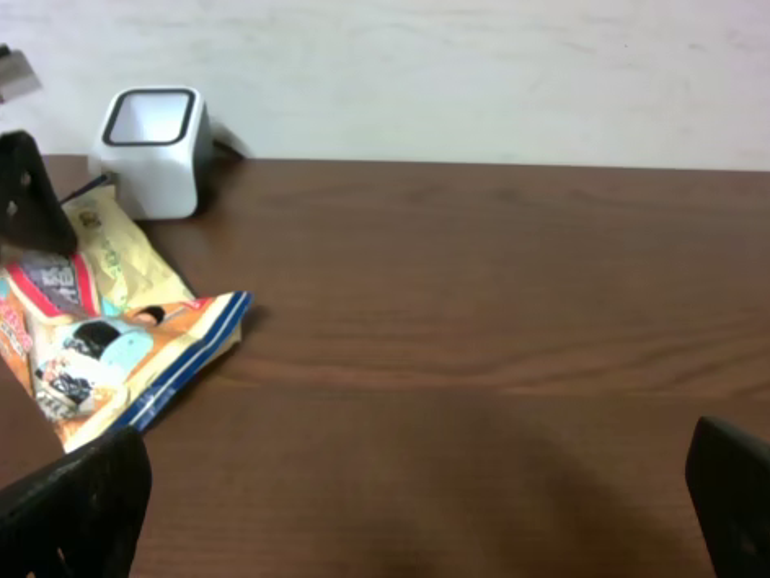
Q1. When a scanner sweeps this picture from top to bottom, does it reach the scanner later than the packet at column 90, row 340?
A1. no

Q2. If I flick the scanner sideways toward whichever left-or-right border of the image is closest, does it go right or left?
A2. left

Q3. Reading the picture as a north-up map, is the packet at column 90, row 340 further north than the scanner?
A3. no

